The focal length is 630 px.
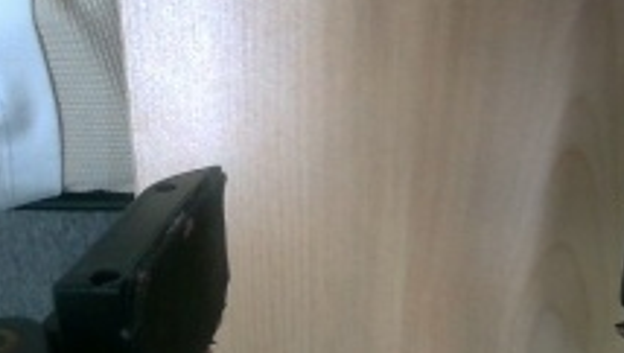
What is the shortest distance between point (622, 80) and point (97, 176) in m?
0.198

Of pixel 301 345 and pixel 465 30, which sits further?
pixel 301 345

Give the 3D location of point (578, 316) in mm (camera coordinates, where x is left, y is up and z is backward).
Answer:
(-84, -44, -192)

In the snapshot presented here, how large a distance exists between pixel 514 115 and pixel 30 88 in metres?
0.162

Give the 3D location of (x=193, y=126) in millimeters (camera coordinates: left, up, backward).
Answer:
(32, 14, -179)

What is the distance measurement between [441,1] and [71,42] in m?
0.124

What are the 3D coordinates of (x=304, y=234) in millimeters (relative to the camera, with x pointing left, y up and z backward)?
(2, -17, -188)

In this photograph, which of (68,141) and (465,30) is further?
(68,141)

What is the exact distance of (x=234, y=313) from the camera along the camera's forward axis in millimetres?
198

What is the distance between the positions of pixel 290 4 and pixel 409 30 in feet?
0.105

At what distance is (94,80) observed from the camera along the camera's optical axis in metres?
0.225

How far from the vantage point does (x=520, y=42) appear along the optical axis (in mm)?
165

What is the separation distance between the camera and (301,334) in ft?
0.653

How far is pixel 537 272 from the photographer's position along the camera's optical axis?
18.7cm

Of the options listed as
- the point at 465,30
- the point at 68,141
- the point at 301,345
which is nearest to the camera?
the point at 465,30

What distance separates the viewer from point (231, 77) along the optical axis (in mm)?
174

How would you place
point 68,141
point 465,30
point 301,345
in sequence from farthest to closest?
1. point 68,141
2. point 301,345
3. point 465,30

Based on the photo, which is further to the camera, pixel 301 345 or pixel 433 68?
pixel 301 345

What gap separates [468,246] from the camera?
186mm

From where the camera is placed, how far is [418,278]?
0.190 meters

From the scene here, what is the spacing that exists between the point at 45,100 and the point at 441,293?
15.2cm

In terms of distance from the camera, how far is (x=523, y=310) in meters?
0.192

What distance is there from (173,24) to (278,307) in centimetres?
8.8
